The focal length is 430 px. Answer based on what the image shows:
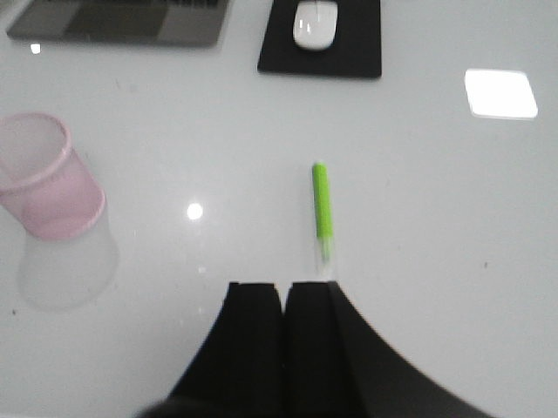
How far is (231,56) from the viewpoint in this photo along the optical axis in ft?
1.892

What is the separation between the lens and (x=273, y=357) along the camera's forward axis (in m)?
0.086

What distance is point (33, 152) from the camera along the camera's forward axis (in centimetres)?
41.8

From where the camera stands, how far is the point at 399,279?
1.297 feet

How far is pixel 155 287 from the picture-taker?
39.7 centimetres

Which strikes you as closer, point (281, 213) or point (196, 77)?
point (281, 213)

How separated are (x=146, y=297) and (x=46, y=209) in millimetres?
118

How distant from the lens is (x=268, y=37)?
596mm

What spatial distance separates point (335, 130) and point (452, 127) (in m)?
0.135

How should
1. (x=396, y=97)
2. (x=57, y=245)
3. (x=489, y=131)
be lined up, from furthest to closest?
(x=396, y=97), (x=489, y=131), (x=57, y=245)

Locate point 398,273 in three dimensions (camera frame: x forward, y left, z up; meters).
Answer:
(0.399, -0.113, -0.069)

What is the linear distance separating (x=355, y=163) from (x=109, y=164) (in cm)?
27.2

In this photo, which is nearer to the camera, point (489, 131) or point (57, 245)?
point (57, 245)

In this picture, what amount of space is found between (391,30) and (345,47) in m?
0.077

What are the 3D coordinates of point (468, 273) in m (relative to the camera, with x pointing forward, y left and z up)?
(0.398, -0.177, -0.068)

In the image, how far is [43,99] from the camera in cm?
53.5

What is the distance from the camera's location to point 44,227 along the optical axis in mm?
405

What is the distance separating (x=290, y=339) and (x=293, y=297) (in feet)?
0.056

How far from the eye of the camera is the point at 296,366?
87 mm

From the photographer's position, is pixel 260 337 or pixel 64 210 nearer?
pixel 260 337

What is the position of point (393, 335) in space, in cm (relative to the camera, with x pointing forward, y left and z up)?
(36.7, -10.0, -11.6)

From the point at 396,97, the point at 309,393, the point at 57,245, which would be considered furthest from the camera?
the point at 396,97

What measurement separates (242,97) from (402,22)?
0.868ft
